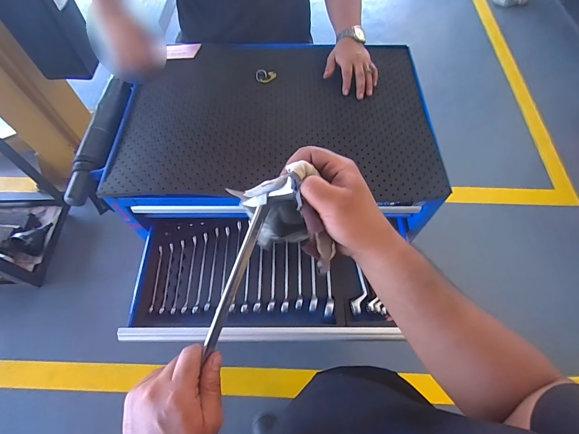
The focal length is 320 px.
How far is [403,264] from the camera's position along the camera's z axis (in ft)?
1.031

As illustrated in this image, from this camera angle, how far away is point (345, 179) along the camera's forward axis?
0.302m

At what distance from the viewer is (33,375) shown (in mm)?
1375

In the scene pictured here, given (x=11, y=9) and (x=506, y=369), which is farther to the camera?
(x=11, y=9)

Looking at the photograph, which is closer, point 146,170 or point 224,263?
point 146,170

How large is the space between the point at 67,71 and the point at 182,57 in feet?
2.633

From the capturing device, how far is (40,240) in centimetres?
157.7

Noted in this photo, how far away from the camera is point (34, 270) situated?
59.87 inches

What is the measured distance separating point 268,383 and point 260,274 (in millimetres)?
818

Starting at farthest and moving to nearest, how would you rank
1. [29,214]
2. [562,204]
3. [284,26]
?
1. [562,204]
2. [29,214]
3. [284,26]

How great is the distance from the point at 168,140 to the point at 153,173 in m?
0.089

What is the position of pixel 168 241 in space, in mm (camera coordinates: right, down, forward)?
(-281, 56, 737)

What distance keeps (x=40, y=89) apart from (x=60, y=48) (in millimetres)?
323

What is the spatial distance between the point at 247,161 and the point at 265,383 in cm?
103.4

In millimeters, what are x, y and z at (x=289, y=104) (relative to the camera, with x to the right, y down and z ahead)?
(0, -263, 739)

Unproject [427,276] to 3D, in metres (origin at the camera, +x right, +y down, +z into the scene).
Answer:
(0.137, 0.060, 0.317)

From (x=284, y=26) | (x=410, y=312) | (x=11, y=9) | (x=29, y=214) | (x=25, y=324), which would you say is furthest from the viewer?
(x=29, y=214)

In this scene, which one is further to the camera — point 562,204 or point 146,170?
point 562,204

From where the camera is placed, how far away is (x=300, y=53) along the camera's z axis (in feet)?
2.661

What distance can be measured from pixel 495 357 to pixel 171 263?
61.7cm

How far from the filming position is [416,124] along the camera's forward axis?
2.290 feet

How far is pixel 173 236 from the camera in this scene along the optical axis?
0.747 metres

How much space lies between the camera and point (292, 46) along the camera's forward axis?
0.828 meters
